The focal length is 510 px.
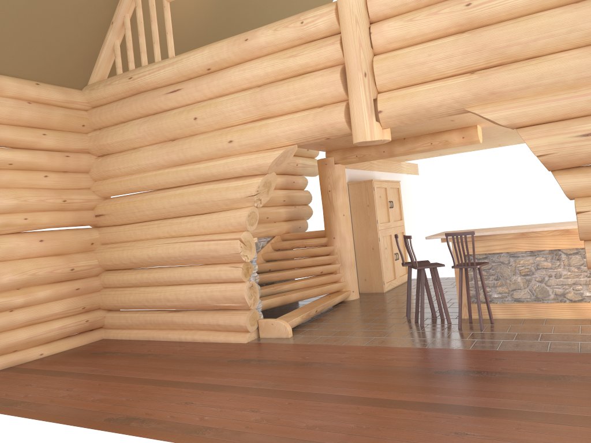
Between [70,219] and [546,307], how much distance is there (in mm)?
7544

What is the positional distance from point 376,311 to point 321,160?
3319mm

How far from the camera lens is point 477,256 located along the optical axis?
24.5 feet

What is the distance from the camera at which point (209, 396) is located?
5.25 m

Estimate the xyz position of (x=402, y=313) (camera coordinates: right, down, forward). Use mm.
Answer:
(1763, 1516, 8427)

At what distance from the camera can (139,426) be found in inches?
182

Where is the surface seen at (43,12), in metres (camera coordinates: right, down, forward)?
(-3.81, -3.17, 7.75)

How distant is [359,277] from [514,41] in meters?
6.45

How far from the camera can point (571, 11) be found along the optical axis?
5.26 m

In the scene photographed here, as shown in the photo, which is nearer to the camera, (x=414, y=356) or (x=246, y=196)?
(x=414, y=356)

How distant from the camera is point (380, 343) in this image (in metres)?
6.65

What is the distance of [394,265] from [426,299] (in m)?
2.11

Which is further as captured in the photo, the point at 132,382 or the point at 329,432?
the point at 132,382

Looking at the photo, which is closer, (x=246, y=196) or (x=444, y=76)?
(x=444, y=76)

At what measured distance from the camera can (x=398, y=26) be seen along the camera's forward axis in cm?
620

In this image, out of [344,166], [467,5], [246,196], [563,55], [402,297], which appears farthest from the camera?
[344,166]

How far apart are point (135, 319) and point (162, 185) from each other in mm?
2329

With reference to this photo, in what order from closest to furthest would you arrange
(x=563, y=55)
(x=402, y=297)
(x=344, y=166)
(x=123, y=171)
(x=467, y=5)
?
(x=563, y=55), (x=467, y=5), (x=123, y=171), (x=402, y=297), (x=344, y=166)

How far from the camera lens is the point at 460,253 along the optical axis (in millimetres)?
6887

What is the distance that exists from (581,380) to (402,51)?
404 centimetres

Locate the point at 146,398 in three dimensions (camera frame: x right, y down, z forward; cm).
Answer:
(-158, 187, 541)

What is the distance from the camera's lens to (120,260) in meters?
8.63

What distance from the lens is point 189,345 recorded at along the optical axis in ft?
25.2
